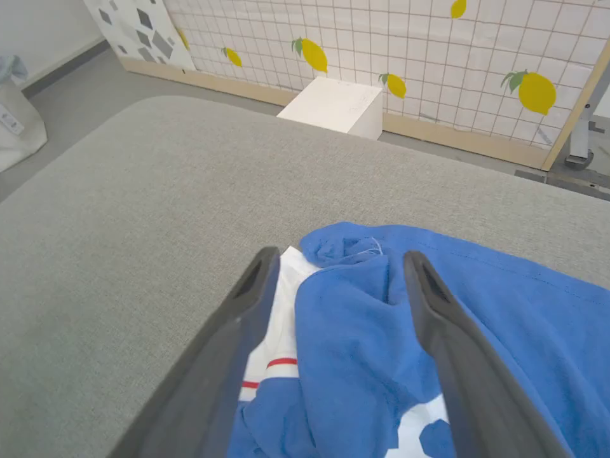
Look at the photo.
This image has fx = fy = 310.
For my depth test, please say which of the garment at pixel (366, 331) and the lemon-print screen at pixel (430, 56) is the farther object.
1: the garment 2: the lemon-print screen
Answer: 2
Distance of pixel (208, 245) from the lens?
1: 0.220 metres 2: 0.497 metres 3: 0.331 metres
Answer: 3
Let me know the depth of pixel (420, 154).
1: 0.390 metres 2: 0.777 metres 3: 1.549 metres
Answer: 1
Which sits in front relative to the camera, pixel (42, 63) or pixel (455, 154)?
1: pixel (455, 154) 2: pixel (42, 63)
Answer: 1
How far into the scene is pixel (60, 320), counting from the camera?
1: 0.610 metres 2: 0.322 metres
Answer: 2
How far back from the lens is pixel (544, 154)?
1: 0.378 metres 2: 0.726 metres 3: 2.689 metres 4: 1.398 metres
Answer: 2
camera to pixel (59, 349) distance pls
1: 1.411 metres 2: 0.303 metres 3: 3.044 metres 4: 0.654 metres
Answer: 2
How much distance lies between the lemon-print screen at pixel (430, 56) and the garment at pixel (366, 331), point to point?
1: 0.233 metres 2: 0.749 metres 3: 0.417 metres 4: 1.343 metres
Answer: 2
